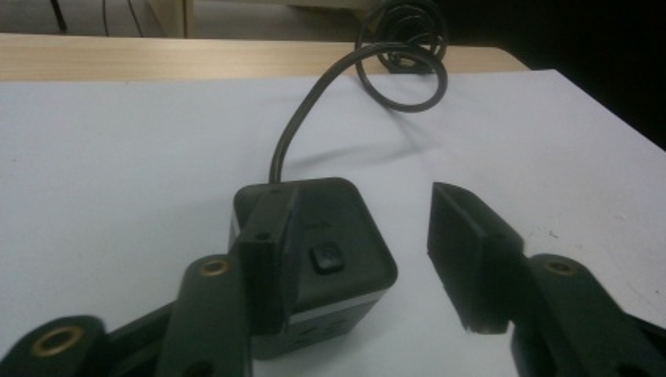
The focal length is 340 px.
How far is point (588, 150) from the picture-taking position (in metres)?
0.39

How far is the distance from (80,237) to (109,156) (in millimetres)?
57

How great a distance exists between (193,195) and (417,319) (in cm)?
14.9

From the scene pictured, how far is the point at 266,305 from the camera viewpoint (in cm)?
7.9

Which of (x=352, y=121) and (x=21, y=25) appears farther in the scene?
(x=21, y=25)

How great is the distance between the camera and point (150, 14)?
48.42 inches

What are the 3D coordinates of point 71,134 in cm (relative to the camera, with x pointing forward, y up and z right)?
(20.8, 3.4, -16.1)

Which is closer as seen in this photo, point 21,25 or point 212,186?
point 212,186

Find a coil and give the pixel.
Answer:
(404, 60)

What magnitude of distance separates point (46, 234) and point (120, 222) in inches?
1.25

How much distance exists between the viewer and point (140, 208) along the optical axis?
19.0 cm

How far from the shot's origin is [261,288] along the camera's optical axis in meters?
0.08

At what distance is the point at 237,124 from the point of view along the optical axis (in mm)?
253

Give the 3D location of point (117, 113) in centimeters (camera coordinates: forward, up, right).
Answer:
(22.8, 5.1, -14.6)

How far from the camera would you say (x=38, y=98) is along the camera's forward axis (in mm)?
218

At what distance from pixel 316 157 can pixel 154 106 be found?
12.1 centimetres

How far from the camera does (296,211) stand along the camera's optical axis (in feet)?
0.33

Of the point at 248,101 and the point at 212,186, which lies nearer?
the point at 212,186
